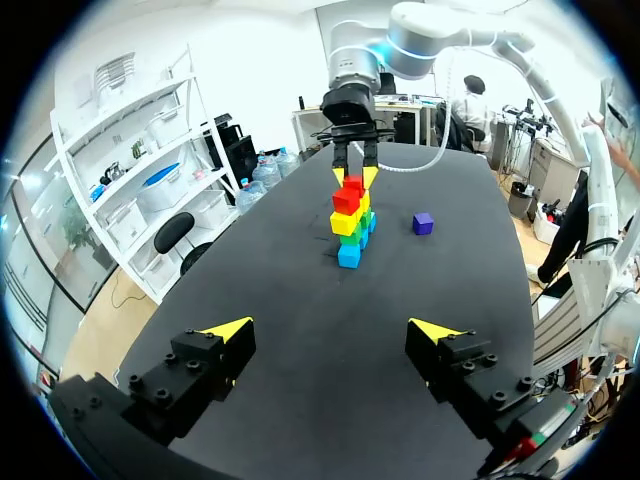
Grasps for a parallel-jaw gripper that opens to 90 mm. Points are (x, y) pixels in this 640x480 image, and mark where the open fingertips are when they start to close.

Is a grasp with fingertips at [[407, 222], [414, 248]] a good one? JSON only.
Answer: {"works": false, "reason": "slips"}

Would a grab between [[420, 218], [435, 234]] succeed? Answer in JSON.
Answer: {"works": true}

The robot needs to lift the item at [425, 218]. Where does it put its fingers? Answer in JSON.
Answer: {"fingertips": [[409, 229], [433, 225]]}

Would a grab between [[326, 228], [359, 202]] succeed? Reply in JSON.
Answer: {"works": false, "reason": "finger_hits_object"}

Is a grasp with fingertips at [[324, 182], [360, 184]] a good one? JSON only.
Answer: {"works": false, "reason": "finger_hits_object"}

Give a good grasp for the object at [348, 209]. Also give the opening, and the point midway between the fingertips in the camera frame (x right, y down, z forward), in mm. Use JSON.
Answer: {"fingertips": [[327, 200], [374, 205]], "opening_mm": 80, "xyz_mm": [33, -67, 332]}

